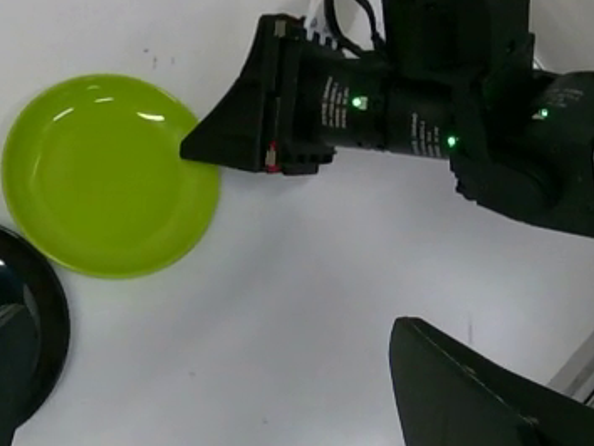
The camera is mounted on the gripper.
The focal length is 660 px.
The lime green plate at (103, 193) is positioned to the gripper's left.
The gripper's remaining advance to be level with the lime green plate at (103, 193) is 248 mm.
